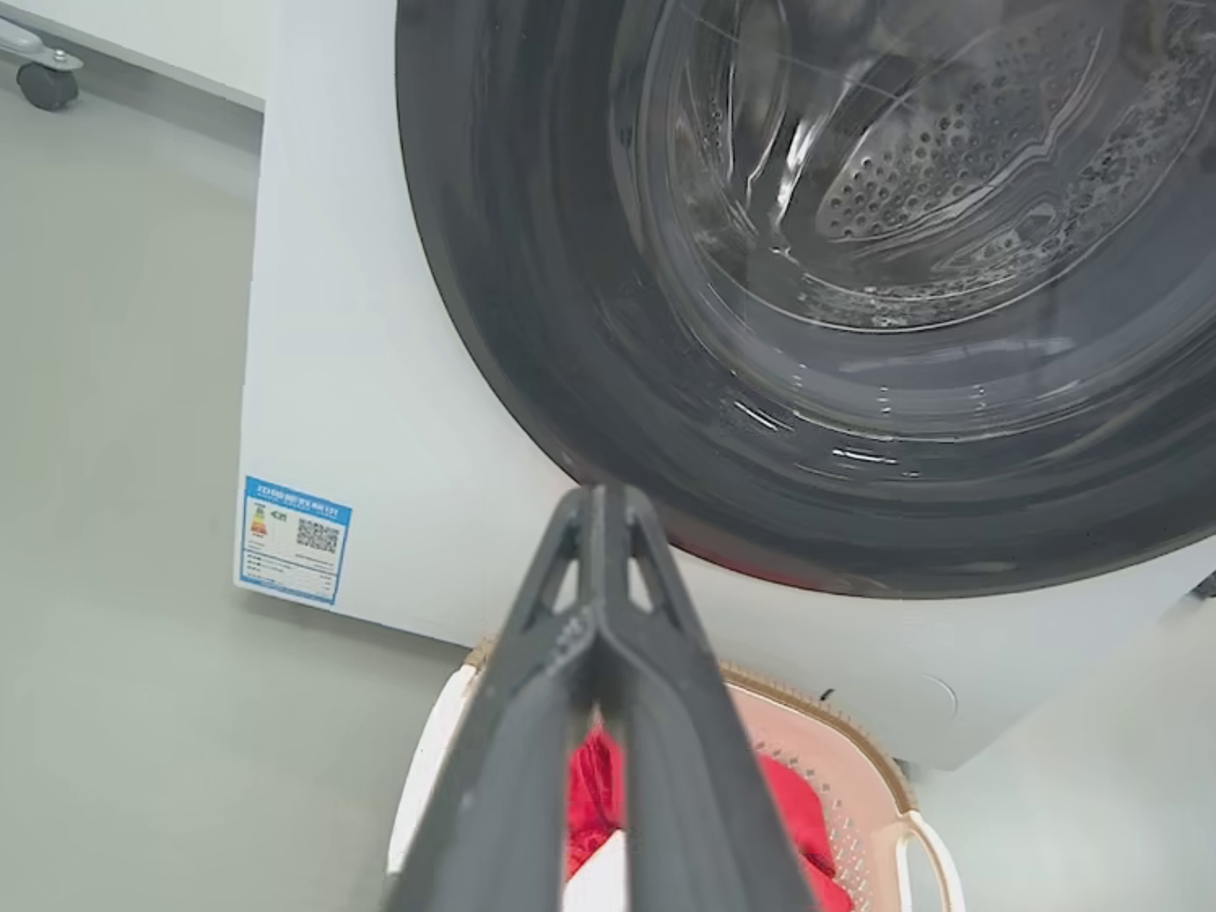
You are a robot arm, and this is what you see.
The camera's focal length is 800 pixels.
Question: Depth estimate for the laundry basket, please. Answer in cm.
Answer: 52.2 centimetres

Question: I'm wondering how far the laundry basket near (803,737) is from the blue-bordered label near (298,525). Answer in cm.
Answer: 36.5 centimetres

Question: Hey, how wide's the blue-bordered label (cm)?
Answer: 7.3 centimetres

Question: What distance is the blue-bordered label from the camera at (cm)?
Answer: 53.4 centimetres

